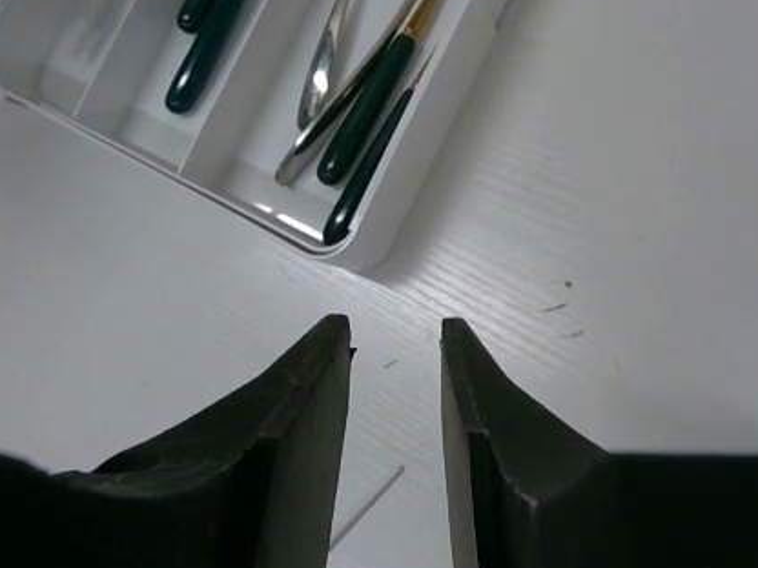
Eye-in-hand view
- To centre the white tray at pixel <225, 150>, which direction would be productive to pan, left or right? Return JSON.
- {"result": "left"}
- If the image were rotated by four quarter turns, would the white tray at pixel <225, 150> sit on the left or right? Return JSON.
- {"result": "left"}
